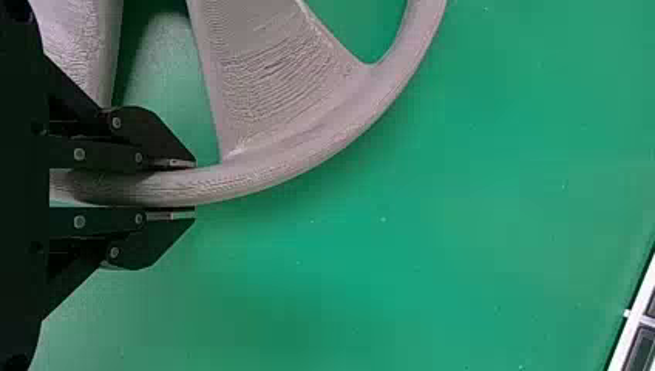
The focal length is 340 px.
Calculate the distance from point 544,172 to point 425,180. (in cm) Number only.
11.4
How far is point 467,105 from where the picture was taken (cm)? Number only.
25.4
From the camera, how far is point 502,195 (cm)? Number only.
26.7
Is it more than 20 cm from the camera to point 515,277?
Yes.
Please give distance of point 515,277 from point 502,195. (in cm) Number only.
6.9
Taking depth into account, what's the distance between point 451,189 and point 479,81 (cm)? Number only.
8.7
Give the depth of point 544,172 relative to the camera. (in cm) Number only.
27.8
